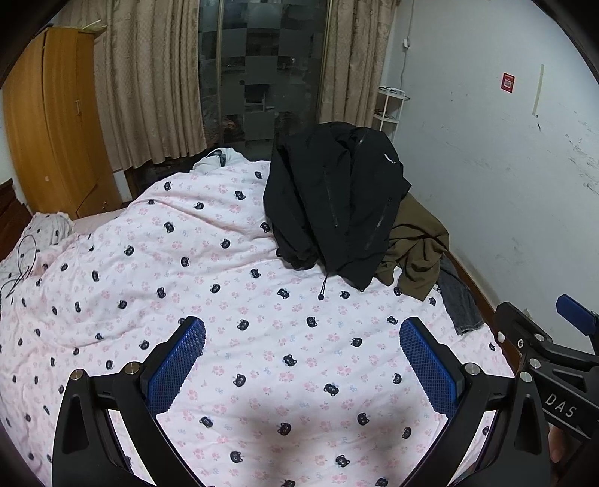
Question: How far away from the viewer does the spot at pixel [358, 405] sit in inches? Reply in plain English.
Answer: It's about 17.0 inches away.

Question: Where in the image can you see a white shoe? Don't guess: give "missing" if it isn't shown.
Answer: missing

